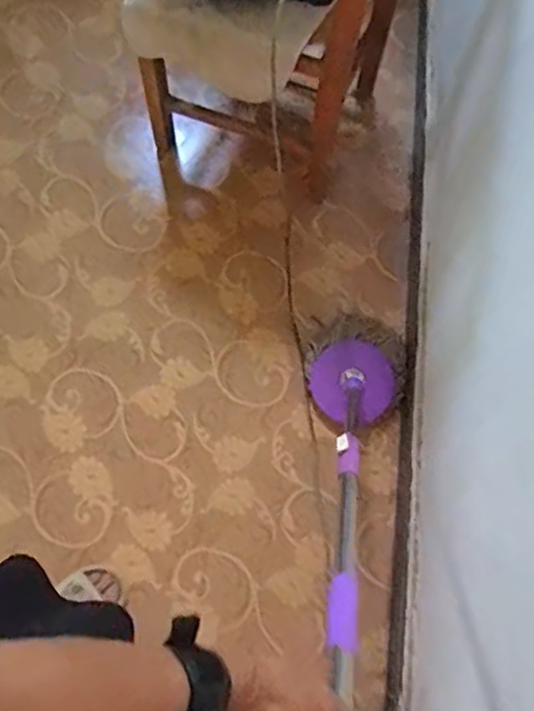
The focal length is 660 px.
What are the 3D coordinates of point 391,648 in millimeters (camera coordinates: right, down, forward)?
(204, 481, 1121)

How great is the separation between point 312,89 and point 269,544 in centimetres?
78.7

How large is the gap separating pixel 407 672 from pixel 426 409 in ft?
1.335

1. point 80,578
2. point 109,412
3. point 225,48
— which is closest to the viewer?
point 225,48

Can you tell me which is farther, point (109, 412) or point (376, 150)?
point (376, 150)

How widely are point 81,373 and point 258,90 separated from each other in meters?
0.620

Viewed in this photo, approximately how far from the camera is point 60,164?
54.27 inches

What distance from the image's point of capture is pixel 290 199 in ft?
4.520

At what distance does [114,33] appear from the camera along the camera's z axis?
1.442 metres

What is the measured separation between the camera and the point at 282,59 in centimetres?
100.6

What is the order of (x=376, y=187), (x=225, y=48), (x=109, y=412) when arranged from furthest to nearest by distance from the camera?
(x=376, y=187) → (x=109, y=412) → (x=225, y=48)

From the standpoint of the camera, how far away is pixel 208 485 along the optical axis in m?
1.217

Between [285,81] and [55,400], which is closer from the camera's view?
[285,81]

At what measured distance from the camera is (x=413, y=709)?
1001 mm

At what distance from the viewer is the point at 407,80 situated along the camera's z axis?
149.4 cm

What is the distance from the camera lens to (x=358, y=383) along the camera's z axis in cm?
123.4

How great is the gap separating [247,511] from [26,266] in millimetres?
658

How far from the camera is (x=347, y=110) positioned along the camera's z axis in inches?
55.74

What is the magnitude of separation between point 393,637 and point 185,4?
3.551 feet

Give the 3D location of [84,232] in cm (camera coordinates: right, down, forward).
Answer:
(-37.8, -25.5, 133.5)

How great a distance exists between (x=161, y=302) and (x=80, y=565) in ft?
1.661

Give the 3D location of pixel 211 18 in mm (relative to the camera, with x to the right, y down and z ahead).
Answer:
(-88, -530, 1002)

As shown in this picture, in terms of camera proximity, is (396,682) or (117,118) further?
(117,118)
